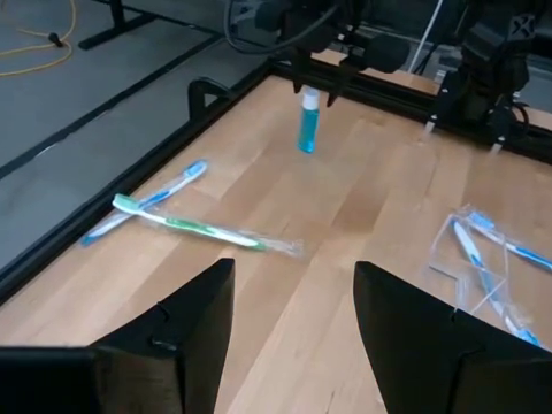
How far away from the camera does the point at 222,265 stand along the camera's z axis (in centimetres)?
10.0

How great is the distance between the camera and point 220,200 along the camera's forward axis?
1.561ft

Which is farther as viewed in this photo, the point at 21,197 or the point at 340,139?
the point at 21,197

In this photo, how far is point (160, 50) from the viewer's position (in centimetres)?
264.6

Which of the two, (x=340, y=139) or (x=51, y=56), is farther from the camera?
(x=51, y=56)

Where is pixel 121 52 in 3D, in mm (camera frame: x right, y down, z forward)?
(-1094, -1091, 2572)

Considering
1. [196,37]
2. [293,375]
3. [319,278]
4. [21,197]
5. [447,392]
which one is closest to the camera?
[447,392]

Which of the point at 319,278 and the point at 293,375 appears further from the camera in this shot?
the point at 319,278

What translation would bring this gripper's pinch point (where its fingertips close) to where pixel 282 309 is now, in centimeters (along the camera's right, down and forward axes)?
(0.1, 8.4, 26.8)

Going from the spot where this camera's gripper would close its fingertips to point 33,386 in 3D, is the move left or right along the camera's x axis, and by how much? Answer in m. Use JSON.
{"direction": "left", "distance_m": 0.028}

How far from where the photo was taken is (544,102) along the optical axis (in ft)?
8.255

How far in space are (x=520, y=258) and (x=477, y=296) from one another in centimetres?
9.5

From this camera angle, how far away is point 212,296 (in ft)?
0.257

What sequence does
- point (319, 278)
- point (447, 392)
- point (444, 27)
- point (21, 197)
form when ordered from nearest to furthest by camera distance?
point (447, 392) → point (319, 278) → point (444, 27) → point (21, 197)

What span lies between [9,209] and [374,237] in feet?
5.334

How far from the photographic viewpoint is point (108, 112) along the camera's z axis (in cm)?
207.1

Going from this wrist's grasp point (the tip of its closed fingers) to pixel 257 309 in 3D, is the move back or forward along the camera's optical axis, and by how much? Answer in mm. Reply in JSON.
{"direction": "forward", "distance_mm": 265}

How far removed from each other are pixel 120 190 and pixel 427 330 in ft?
1.456

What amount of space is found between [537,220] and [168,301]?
575 millimetres

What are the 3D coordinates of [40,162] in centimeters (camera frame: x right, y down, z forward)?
(-113.1, -21.3, 172.6)

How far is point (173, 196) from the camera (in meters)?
0.471

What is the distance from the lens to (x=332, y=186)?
51.7 cm

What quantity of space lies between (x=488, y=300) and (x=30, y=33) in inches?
130.10

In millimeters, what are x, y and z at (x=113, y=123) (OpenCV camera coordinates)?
(-894, -456, 1996)

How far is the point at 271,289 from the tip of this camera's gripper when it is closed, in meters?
0.292

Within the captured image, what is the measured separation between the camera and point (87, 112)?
204.8 centimetres

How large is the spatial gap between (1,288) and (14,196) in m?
1.510
